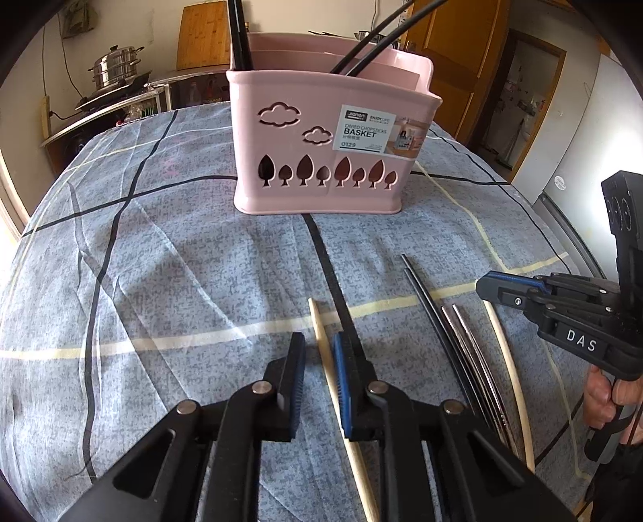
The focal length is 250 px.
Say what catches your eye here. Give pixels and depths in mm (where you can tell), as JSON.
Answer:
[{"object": "white fridge", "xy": [583, 132]}, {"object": "wooden chopstick", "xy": [324, 349], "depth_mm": 125}, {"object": "pink chopstick basket", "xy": [334, 149], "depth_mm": 153}, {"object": "steel pot", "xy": [114, 72]}]

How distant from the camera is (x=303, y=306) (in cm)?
13.9

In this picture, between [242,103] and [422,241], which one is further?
[422,241]

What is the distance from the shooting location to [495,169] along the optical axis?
7.806 ft

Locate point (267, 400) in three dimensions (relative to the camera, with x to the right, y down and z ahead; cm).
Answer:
(-1.7, 4.1, 7.3)

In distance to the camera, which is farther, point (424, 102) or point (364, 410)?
point (424, 102)

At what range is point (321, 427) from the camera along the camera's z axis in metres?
0.102

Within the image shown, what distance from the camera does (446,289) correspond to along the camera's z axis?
0.528ft

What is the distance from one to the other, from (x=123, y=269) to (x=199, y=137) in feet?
0.708

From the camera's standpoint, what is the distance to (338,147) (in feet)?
0.500

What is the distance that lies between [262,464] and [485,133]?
369.2cm

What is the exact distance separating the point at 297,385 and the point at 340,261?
0.094 metres

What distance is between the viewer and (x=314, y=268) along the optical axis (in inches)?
6.12

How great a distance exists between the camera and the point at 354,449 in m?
0.094

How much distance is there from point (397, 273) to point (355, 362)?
0.089m

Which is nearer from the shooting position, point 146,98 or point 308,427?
point 308,427

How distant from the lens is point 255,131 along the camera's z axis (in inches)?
5.27

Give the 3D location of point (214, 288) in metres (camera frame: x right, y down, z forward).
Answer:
(-0.061, 0.007, 0.138)
